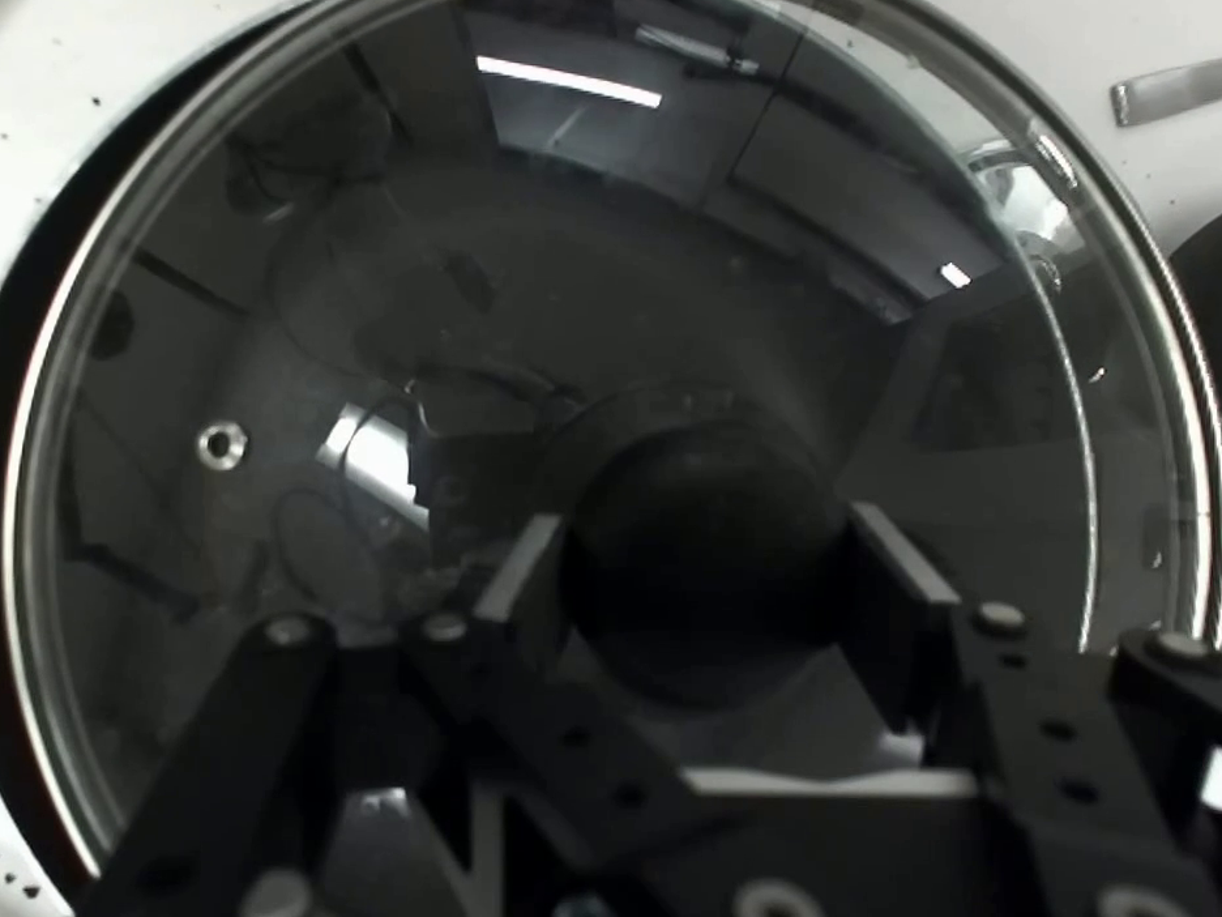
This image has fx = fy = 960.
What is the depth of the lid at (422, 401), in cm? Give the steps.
Physical size ≈ 25.1 cm
Endpoints: (12, 450), (1182, 313)
Size in pixels = √((1182 - 12)² + (450 - 313)²) = 1178 px
Depth = focal length · physical size / size in pixels = 960 · 25.1 / 1178 = 20.5 cm
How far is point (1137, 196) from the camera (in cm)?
33.5
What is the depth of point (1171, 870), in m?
0.074
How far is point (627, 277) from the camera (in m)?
0.220
